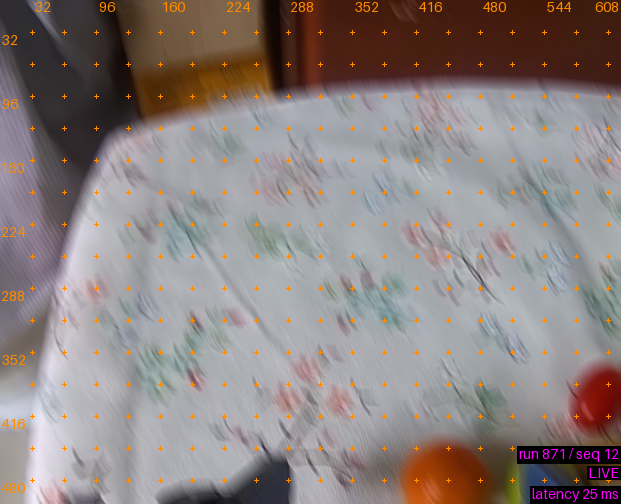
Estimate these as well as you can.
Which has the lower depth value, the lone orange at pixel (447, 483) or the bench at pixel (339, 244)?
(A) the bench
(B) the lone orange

(B) the lone orange

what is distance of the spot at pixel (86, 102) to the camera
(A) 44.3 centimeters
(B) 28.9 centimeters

(A) 44.3 centimeters

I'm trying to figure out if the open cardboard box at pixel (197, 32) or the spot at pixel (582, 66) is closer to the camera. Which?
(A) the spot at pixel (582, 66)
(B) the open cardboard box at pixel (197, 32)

(A) the spot at pixel (582, 66)

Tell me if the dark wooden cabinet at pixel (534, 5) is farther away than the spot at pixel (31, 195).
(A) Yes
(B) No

(B) No

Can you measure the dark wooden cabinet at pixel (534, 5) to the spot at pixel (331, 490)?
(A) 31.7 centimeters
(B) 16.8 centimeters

(A) 31.7 centimeters

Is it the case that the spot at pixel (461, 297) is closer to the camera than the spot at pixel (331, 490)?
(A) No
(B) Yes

(A) No

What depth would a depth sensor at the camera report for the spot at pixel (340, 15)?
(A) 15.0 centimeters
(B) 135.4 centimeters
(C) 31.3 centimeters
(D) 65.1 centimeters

(C) 31.3 centimeters

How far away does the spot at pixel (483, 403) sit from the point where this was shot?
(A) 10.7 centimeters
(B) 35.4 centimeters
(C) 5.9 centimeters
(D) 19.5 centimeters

(D) 19.5 centimeters

